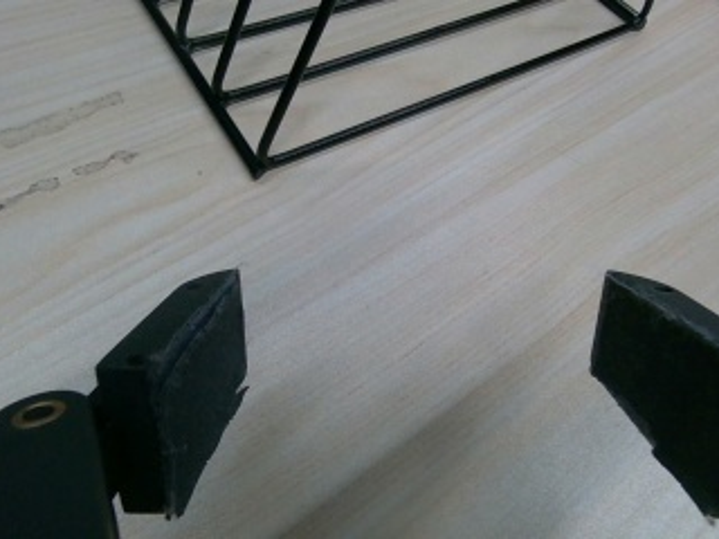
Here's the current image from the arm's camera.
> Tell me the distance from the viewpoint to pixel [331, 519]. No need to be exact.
~11 cm
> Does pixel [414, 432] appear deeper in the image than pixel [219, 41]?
no
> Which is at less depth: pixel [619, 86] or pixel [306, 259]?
pixel [306, 259]
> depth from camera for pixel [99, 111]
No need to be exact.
~17 cm
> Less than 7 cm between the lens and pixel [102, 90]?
no
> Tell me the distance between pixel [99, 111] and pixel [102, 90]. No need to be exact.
~1 cm
